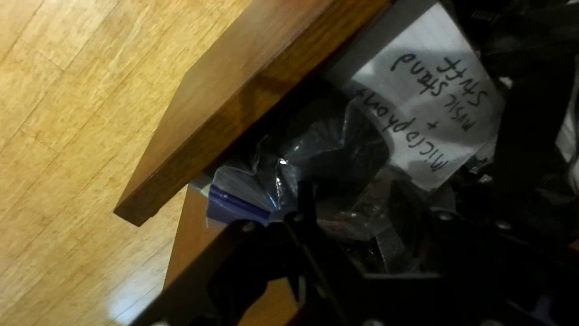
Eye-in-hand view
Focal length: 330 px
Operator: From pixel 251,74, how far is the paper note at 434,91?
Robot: about 11.8 centimeters
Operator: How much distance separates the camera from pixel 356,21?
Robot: about 12.8 centimeters
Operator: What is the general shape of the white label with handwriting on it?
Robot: Roughly rectangular
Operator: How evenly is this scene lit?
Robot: The lighting is uneven, with a bright floor on the left and deep shadows on the right.
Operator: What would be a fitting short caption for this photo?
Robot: Labelled bag of microphone and music stand stuff in a wooden drawer
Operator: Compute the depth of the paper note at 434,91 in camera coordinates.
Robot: about 19.8 centimeters
